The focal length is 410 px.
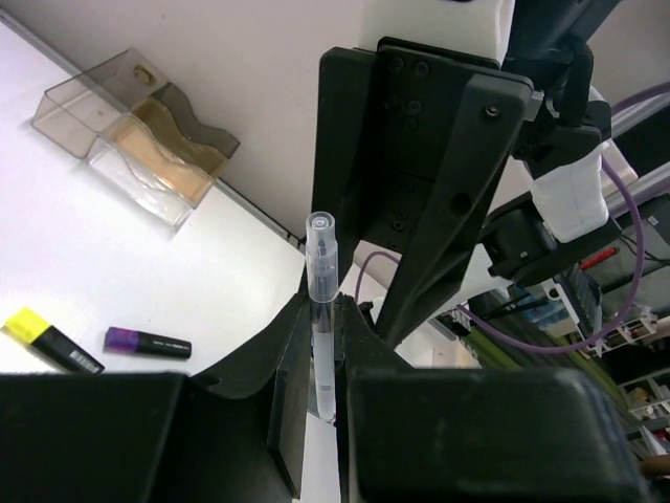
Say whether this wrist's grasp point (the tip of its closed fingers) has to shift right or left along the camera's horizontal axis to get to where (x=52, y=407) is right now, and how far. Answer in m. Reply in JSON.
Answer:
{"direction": "left", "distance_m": 0.016}

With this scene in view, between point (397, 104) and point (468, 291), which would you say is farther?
point (468, 291)

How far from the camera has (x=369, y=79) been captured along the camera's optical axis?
5.98 inches

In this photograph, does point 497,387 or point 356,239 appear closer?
point 497,387

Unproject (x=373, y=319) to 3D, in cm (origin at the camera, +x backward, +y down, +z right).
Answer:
(-60.3, 9.9, 5.0)

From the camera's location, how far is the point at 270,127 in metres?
0.78

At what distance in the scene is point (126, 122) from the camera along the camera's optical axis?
612 mm

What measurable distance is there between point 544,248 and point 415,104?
1.194 feet

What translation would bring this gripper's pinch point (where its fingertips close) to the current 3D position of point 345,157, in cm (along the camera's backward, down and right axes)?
(-1.6, -5.6, 1.0)

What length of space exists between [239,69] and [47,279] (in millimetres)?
457

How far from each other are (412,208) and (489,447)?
0.17 meters

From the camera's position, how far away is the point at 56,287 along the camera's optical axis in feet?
1.54

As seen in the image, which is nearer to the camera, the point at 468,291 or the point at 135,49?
the point at 468,291

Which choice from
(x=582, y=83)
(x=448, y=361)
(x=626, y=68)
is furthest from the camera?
(x=448, y=361)

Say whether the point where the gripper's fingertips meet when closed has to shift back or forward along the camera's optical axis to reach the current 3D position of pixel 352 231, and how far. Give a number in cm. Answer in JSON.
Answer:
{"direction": "forward", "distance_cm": 4.3}

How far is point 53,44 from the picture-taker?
70.6cm

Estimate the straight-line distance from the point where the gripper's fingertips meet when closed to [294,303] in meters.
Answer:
0.02

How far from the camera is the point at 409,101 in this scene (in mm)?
164

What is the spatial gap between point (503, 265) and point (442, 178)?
37.5cm

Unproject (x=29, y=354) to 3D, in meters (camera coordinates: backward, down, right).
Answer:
(-0.418, 0.106, -0.318)

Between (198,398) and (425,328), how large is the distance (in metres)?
1.05

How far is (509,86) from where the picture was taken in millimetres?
139

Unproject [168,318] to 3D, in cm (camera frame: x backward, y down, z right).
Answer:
(-55.3, 9.0, -23.1)

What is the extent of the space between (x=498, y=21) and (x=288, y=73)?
0.63 meters

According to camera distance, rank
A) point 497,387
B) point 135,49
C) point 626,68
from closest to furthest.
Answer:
point 497,387 < point 135,49 < point 626,68

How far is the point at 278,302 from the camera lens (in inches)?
28.43

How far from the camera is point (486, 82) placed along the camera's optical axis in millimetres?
140
